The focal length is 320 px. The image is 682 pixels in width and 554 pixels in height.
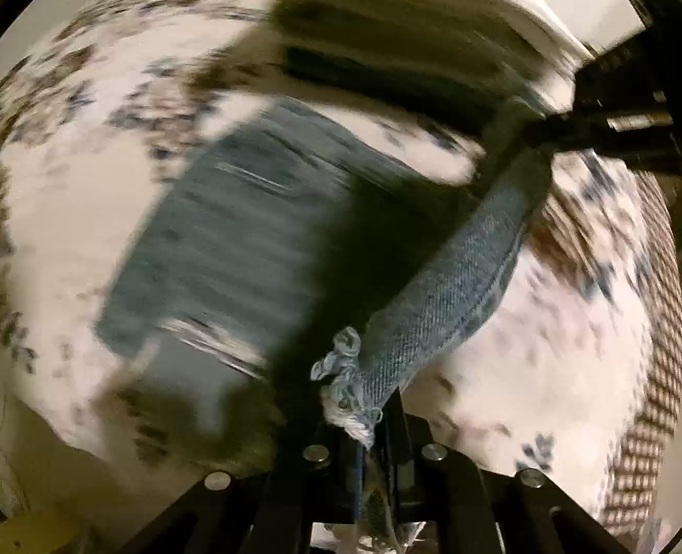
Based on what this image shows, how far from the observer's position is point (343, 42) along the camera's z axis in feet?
0.92

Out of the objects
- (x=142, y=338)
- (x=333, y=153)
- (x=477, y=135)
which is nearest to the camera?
(x=142, y=338)

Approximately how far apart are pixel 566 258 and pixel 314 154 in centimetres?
30.4

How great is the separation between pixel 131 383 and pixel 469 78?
1.423ft

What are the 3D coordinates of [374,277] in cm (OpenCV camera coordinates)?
(2.8, 0.0, 26.4)

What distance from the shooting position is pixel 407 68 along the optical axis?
28.9cm

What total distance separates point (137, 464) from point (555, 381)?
15.85 inches

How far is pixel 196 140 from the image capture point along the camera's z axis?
0.923 feet

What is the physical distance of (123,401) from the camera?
0.20 metres

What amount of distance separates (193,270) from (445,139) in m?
0.30

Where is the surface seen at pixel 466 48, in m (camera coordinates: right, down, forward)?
(0.118, -0.234, 0.240)

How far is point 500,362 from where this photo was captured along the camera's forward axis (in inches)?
10.30

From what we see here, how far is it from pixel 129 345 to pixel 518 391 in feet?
1.17

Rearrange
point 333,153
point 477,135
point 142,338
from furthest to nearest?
point 477,135
point 333,153
point 142,338

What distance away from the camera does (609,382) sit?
0.870 feet

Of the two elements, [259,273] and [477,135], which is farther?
[477,135]

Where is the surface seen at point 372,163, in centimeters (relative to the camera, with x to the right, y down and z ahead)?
(2.9, -11.1, 29.5)

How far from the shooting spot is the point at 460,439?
0.774 feet

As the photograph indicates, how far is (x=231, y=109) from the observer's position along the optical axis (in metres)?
0.30

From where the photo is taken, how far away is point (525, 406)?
253mm

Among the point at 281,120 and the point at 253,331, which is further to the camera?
the point at 281,120

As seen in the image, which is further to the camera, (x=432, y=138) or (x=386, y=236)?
(x=432, y=138)

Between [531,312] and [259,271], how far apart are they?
0.26m
